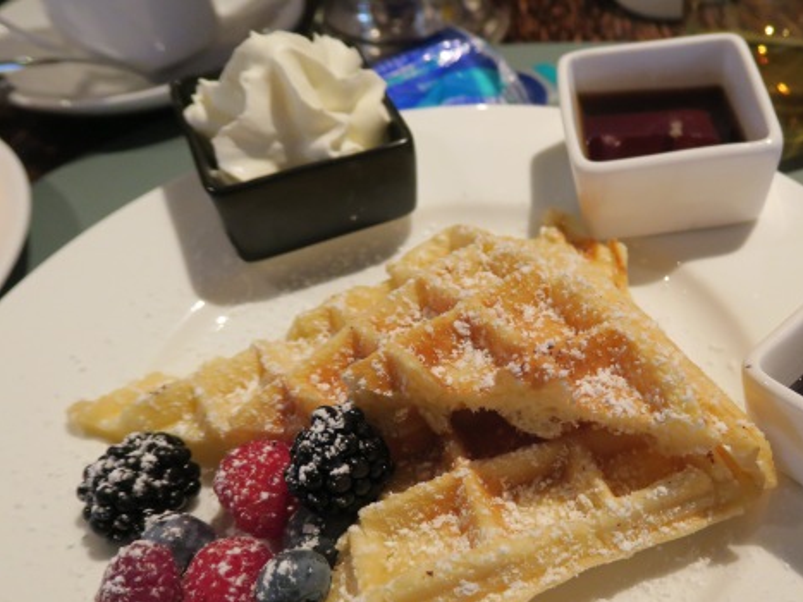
width of the white square dish at (674,169) in scene (cm): 5.6
